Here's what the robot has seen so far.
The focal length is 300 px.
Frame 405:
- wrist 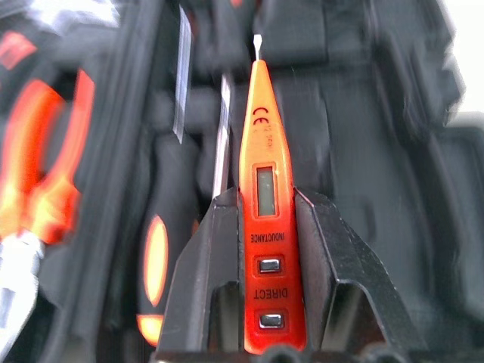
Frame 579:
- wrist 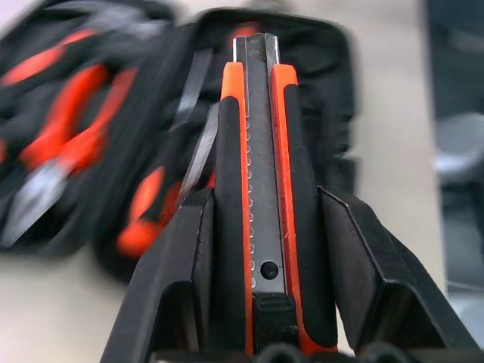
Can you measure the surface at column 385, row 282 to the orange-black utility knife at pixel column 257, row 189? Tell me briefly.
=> Just about 1.7 inches.
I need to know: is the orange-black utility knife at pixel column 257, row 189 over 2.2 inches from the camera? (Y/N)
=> Y.
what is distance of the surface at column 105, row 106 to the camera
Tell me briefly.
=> Somewhere near 8.1 inches.
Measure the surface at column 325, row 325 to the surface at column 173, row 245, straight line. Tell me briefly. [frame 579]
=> Estimated: 1.6 inches.
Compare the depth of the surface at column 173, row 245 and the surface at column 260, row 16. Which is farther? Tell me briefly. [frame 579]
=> Probably the surface at column 260, row 16.
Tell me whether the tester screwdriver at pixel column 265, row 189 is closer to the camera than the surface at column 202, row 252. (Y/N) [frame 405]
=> N.
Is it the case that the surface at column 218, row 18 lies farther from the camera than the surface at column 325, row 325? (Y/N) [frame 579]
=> Y.
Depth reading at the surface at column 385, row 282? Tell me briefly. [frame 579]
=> I'd estimate 2.2 inches.
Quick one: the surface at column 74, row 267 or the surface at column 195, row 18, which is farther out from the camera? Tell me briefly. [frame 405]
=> The surface at column 195, row 18.
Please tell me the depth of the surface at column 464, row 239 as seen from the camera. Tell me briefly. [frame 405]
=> Somewhere near 3.7 inches.
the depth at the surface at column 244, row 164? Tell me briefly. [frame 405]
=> The depth is 3.7 inches.
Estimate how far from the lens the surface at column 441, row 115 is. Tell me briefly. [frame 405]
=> 4.2 inches from the camera.
